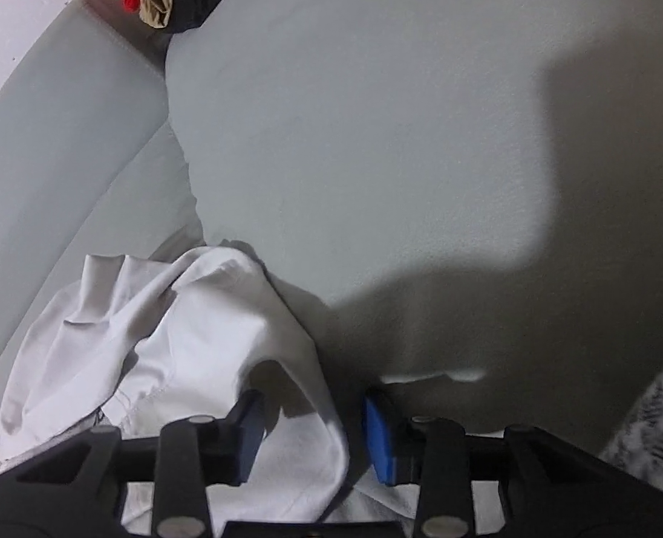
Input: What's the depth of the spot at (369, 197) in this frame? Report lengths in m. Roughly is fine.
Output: 0.18 meters
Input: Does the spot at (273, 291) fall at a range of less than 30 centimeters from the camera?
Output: yes
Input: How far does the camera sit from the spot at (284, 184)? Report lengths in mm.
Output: 225 millimeters
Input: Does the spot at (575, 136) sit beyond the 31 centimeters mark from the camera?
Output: no
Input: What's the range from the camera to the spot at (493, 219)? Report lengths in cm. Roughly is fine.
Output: 14 centimeters
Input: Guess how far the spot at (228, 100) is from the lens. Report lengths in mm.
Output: 310 millimeters
